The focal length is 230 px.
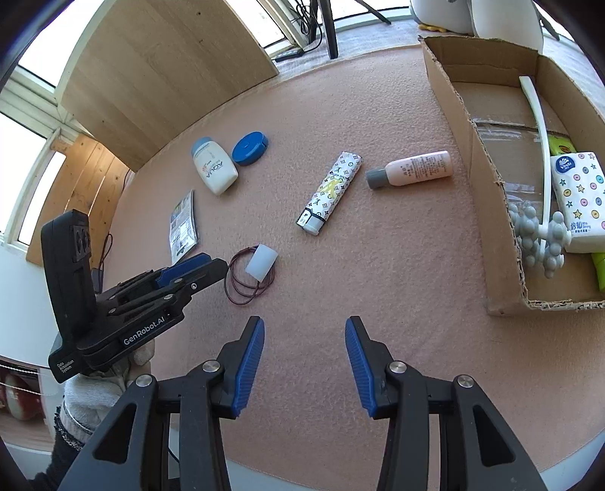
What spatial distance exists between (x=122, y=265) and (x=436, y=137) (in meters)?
0.581

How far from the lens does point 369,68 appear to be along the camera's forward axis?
0.227m

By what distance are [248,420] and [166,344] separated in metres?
0.155

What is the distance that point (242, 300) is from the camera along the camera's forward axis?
0.211 meters

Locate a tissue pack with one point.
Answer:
(579, 193)

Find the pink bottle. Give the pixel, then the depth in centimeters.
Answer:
[414,169], 15.0 centimeters

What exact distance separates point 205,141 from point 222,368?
0.339m

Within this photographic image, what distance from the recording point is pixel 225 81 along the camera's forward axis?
0.336 metres

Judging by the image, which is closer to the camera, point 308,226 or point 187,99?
point 308,226

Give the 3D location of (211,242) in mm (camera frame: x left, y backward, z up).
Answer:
(107, -256, 23)

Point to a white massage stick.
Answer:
(546, 160)

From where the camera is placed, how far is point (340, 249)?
7.10 inches

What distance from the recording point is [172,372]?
235 mm

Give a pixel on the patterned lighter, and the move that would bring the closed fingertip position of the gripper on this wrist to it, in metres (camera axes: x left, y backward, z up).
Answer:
(330, 192), offset (-0.021, -0.057, 0.095)

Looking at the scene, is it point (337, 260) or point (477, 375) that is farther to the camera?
point (337, 260)

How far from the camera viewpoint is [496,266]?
0.321 feet

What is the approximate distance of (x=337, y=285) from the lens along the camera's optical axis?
0.568 feet

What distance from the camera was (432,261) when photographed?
0.475ft

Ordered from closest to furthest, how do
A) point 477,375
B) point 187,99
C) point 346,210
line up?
point 477,375
point 346,210
point 187,99

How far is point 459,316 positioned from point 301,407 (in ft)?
0.439

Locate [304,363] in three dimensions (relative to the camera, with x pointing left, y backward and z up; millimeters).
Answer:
(0, -167, -78)
